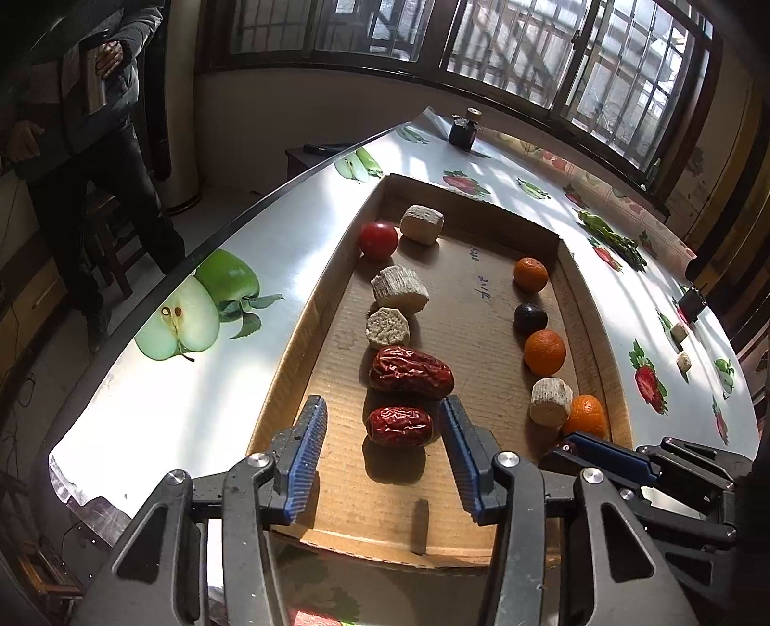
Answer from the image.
(1) With view-space z negative in front of the camera, would the dark plum or the small red date at pixel [400, 426] have a z of greater magnitude? Answer the small red date at pixel [400, 426] or the dark plum.
Solution: The dark plum
(2) If I tell someone standing where the camera is to look right of the small red date at pixel [400, 426] to find the dark plum, is that correct advice?
Solution: Yes
(3) Listing them left to right as the camera sees them, which should I name first, the small red date at pixel [400, 426] or the dark plum?
Solution: The small red date
